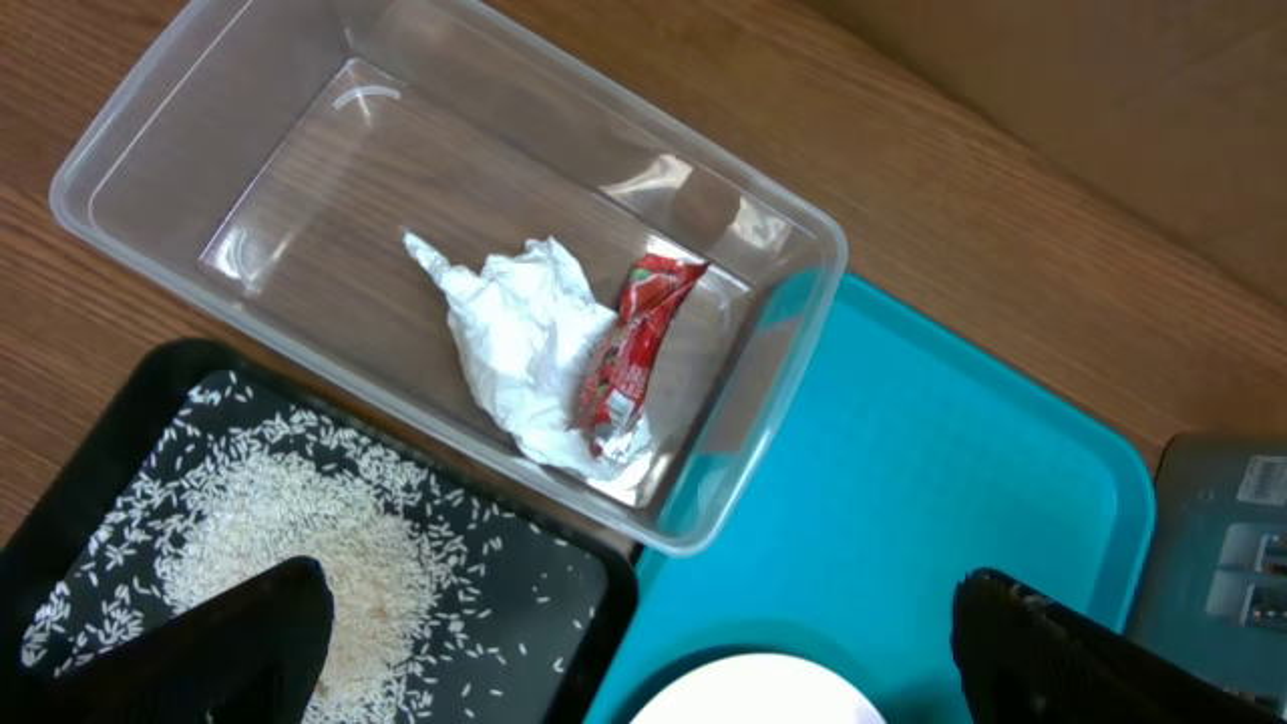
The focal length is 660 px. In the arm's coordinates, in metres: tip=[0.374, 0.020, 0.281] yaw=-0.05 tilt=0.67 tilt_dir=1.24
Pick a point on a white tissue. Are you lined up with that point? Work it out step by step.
White tissue: at (529, 322)
Where the gripper would land if lowered vertically: (532, 513)
Error right in the image ≈ -0.008 m
Error up in the image ≈ 0.100 m
Image right, in the arm's axes = (cos(yaw), sin(yaw)) = (cos(-0.05), sin(-0.05)) = (0.999, -0.050)
Image up, in the arm's axes = (-sin(yaw), cos(yaw)) = (0.050, 0.999)
Move = error right * image right + error up * image up = -0.008 * (0.999, -0.050) + 0.100 * (0.050, 0.999) = (-0.003, 0.100) m
Target = tip + move = (0.374, 0.020) + (-0.003, 0.100) = (0.371, 0.120) m
Distance to move = sqrt((-0.003)^2 + 0.100^2) = 0.100 m
Lined up (within 0.02 m)? 0.100 >= 0.02, so no
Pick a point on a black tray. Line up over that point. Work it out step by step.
Black tray: at (43, 556)
Where the gripper would land if lowered vertically: (532, 513)
Error right in the image ≈ -0.235 m
Error up in the image ≈ -0.022 m
Image right, in the arm's axes = (cos(yaw), sin(yaw)) = (cos(-0.05), sin(-0.05)) = (0.999, -0.050)
Image up, in the arm's axes = (-sin(yaw), cos(yaw)) = (0.050, 0.999)
Move = error right * image right + error up * image up = -0.235 * (0.999, -0.050) + (-0.022) * (0.050, 0.999) = (-0.236, -0.010) m
Target = tip + move = (0.374, 0.020) + (-0.236, -0.010) = (0.138, 0.010) m
Distance to move = sqrt((-0.236)^2 + (-0.010)^2) = 0.236 m
Lined up already (within 0.02 m)? 0.236 >= 0.02, so no
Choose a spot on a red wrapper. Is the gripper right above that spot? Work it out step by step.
Red wrapper: at (664, 278)
Where the gripper would land if lowered vertically: (532, 513)
Error right in the image ≈ 0.071 m
Error up in the image ≈ 0.138 m
Image right, in the arm's axes = (cos(yaw), sin(yaw)) = (cos(-0.05), sin(-0.05)) = (0.999, -0.050)
Image up, in the arm's axes = (-sin(yaw), cos(yaw)) = (0.050, 0.999)
Move = error right * image right + error up * image up = 0.071 * (0.999, -0.050) + 0.138 * (0.050, 0.999) = (0.078, 0.134) m
Target = tip + move = (0.374, 0.020) + (0.078, 0.134) = (0.452, 0.154) m
Distance to move = sqrt(0.078^2 + 0.134^2) = 0.155 m
Lined up (within 0.02 m)? 0.155 >= 0.02, so no
